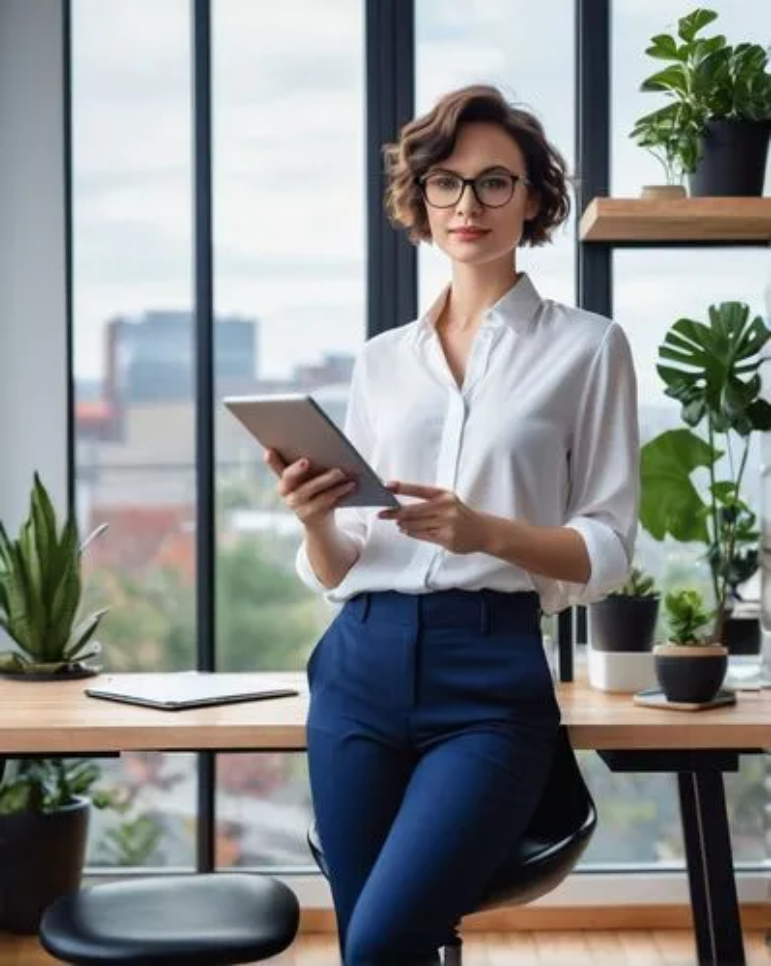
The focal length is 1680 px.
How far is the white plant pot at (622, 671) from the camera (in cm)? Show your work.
Edges: (587, 670), (655, 674)
Real size ≈ 12.8 cm
Size in pixels = sqrt((655 - 587)^2 + (674 - 670)^2) = 68 px
Depth = focal length * real size / size in pixels = 1680 * 12.8 / 68 = 316.2 cm
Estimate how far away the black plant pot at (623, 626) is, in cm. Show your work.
Edges: (588, 621), (657, 621)
Real size ≈ 13.4 cm
Size in pixels = 657 - 588 = 69 px
Depth = focal length * real size / size in pixels = 1680 * 13.4 / 69 = 326.3 cm
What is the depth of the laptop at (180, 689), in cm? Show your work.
Edges: (84, 693), (300, 688)
Real size ≈ 38.0 cm
Size in pixels = sqrt((300 - 84)^2 + (693 - 688)^2) = 216 px
Depth = focal length * real size / size in pixels = 1680 * 38.0 / 216 = 295.6 cm
